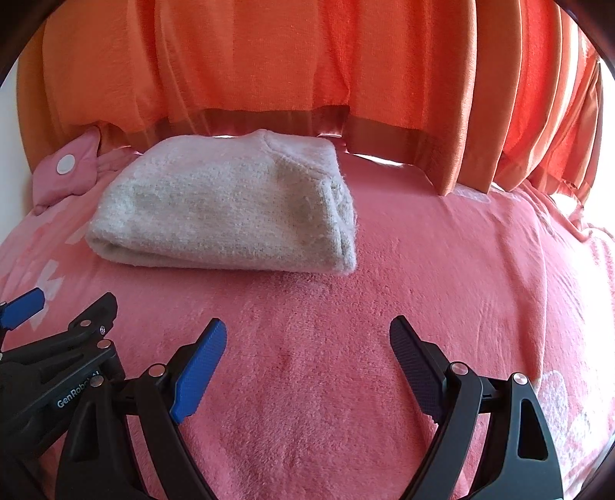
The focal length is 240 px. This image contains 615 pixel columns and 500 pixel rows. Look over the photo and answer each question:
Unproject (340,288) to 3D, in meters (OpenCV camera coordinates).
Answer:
(0.025, 0.026, 0.201)

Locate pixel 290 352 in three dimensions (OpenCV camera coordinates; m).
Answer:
(-0.014, 0.067, 0.160)

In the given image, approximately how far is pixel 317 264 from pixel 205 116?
38.2 cm

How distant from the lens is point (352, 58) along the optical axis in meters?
0.29

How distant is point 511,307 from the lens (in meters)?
0.18

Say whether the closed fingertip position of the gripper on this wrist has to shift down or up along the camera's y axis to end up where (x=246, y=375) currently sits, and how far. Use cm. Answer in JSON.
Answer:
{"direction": "down", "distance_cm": 4.5}

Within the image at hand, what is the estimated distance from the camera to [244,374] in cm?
14.6

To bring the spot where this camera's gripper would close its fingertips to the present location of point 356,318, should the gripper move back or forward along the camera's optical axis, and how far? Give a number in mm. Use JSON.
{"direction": "forward", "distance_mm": 51}

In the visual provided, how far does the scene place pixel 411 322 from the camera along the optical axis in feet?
0.58

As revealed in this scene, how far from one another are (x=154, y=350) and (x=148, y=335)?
0.02 metres

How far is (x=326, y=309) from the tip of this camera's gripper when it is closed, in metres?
0.06

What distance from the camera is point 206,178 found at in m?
0.17

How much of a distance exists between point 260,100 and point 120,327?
0.39m

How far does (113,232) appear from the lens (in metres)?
0.14

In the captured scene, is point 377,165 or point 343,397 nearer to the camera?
point 343,397

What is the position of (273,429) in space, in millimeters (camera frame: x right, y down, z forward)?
(-23, 108, 120)

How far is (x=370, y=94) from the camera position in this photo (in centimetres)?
32.7

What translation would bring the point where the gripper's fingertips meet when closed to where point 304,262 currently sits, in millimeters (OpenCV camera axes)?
(-6, -33, 49)

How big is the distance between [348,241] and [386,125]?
308 mm

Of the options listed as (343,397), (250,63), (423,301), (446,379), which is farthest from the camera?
(250,63)

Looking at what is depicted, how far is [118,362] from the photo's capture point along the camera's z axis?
7.4 centimetres

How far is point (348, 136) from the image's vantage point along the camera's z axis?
0.41 metres

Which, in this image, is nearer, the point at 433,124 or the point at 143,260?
the point at 143,260

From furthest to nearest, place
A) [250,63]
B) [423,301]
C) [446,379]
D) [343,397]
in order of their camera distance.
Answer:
[250,63], [423,301], [343,397], [446,379]

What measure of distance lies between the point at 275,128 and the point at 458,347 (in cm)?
43.4

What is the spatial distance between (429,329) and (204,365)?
16.6 centimetres
